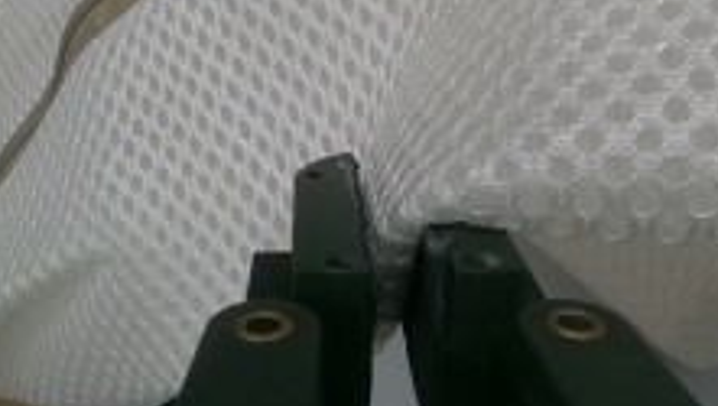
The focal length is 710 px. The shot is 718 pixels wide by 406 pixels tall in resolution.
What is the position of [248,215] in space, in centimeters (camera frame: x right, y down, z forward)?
(-2.3, 0.3, 14.3)

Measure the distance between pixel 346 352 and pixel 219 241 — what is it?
2.82 inches

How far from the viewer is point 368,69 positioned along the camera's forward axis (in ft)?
0.441

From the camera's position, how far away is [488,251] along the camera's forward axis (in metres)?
0.085

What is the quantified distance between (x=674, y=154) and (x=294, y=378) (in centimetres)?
5.4

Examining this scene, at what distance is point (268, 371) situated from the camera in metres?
0.066

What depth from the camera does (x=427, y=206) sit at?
0.095m

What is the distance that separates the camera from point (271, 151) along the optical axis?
0.468 ft

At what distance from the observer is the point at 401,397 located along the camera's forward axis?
18.9 centimetres

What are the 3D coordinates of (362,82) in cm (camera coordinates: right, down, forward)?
(0.1, -2.3, 13.5)

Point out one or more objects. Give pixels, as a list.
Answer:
- mesh [628,17]

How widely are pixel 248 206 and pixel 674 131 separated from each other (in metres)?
0.084

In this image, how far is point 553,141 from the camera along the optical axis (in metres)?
0.091

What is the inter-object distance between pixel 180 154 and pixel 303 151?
0.031m

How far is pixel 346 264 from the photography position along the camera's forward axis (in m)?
0.083
